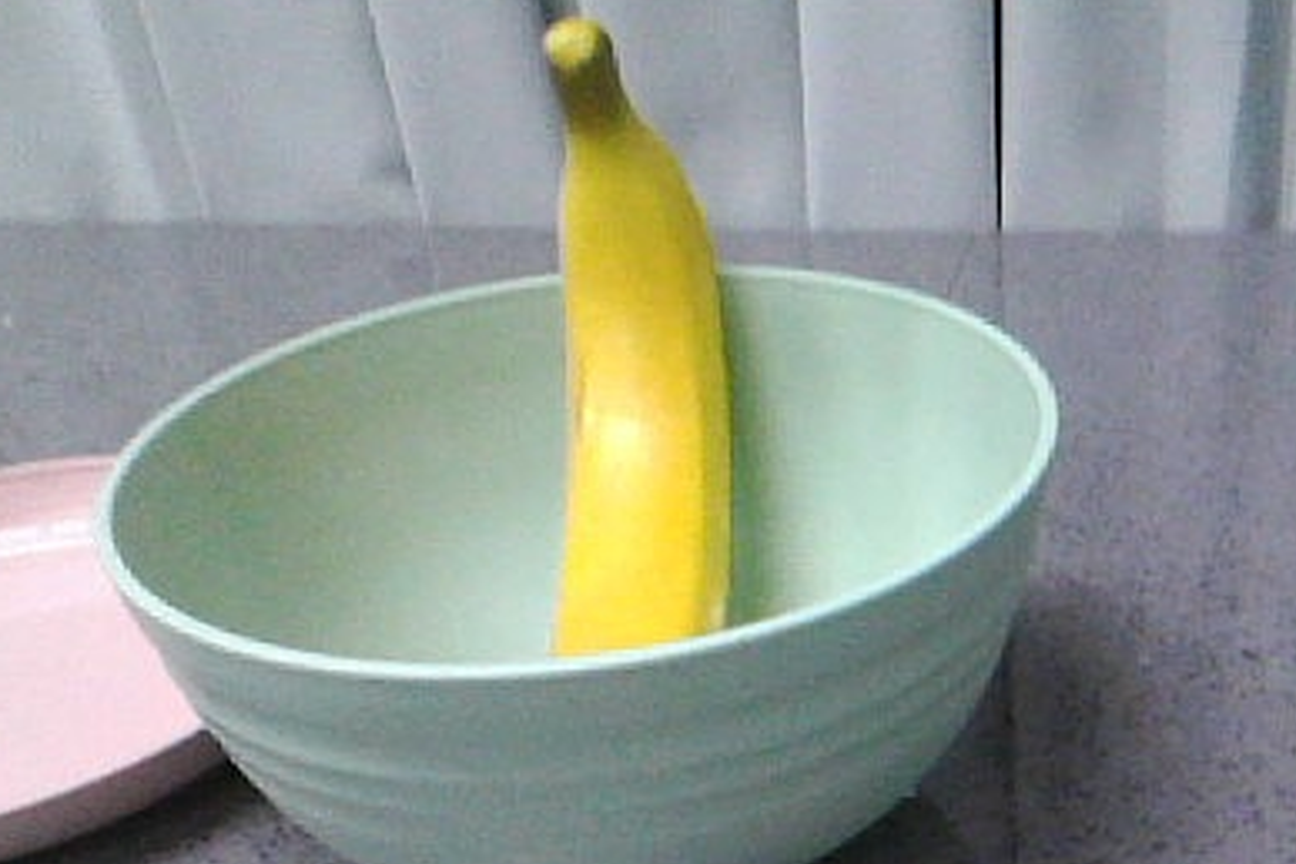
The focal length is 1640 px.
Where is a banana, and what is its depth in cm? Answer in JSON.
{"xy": [648, 554], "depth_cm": 38.0}
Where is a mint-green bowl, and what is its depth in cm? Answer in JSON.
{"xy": [336, 520], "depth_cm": 40.5}
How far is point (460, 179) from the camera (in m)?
0.795
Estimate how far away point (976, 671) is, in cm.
32.8
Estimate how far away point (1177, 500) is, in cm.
52.1
